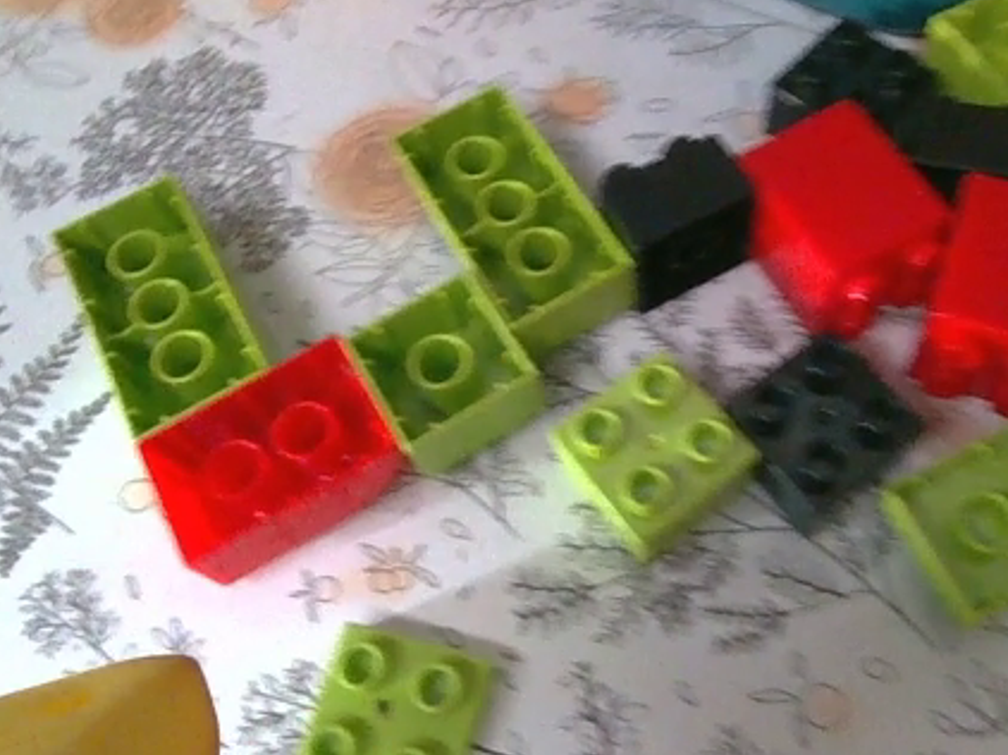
If the centre marker had to be moved to sit on the red lego at x=851, y=223, should the marker go right or left?
Answer: right
If every pixel's x were replaced by width minus x, which side would the red lego at x=851, y=223 land on, left or right?
Answer: left
